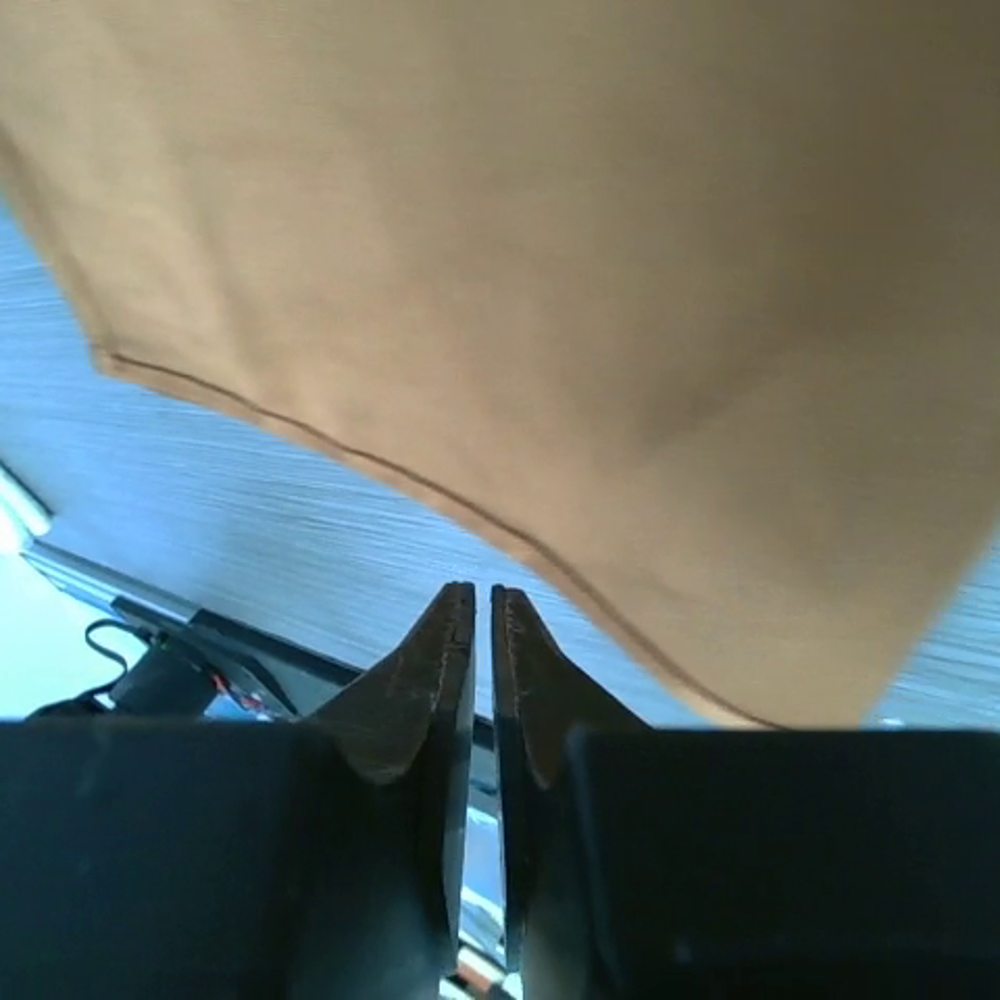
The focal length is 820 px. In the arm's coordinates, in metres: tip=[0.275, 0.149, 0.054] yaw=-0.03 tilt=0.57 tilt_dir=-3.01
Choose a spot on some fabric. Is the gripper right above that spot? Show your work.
Fabric: pixel (726, 303)
Where the gripper would land: (594, 442)
Error right in the image ≈ 0.018 m
Error up in the image ≈ 0.047 m
Image right, in the arm's axes = (cos(yaw), sin(yaw)) = (cos(-0.03), sin(-0.03)) = (1.000, -0.030)
Image up, in the arm's axes = (-sin(yaw), cos(yaw)) = (0.030, 1.000)
Move = error right × image right + error up × image up = 0.018 × (1.000, -0.030) + 0.047 × (0.030, 1.000) = (0.019, 0.046) m
Goal = tip + move = (0.275, 0.149) + (0.019, 0.046) = (0.294, 0.195) m
Length of the move = √(0.019² + 0.046²) = 0.050 m
Lined up (within 0.02 m)? 0.050 ≥ 0.02, so no
